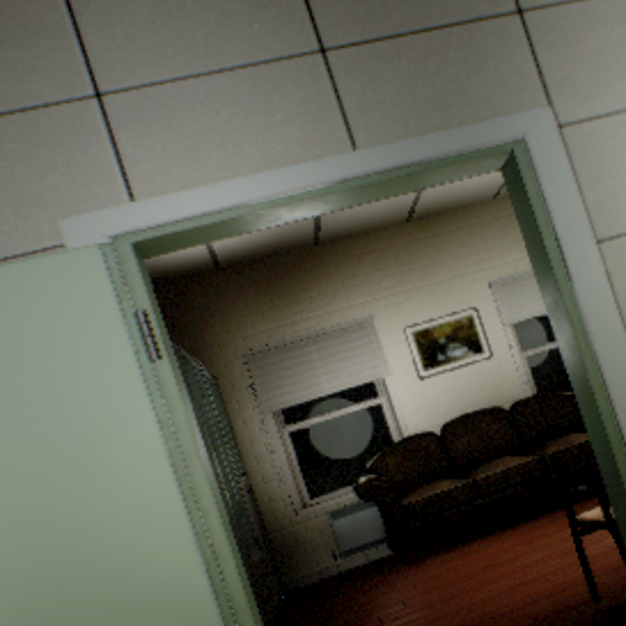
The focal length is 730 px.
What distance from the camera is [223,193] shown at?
9.30ft

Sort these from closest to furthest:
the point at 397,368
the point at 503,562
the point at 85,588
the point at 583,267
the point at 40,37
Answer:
the point at 85,588, the point at 583,267, the point at 40,37, the point at 503,562, the point at 397,368

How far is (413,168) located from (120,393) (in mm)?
1337

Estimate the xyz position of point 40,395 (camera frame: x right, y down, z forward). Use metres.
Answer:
(-0.84, 0.29, 2.58)

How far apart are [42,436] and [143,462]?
1.02 ft

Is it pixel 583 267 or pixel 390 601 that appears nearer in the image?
pixel 583 267

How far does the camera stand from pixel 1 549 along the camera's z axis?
2455 millimetres

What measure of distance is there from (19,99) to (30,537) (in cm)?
150

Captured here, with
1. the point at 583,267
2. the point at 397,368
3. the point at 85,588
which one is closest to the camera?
the point at 85,588

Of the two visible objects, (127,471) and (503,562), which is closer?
(127,471)

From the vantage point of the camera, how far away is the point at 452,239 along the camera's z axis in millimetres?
8045

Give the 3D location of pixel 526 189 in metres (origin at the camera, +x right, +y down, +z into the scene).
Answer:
(0.85, -0.48, 2.87)

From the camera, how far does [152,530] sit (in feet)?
8.21

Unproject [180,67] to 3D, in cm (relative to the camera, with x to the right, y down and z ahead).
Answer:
(-44, -86, 295)

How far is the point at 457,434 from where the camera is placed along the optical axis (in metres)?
7.13

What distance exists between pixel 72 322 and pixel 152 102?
0.86 meters

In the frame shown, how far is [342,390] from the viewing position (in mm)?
7877

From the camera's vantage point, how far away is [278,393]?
7.65 meters

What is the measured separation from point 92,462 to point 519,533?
4468 millimetres

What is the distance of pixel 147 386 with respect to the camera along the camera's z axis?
2.66 m

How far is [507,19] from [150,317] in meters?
1.81

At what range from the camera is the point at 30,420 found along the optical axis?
2.56m

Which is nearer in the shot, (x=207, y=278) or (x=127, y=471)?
(x=127, y=471)
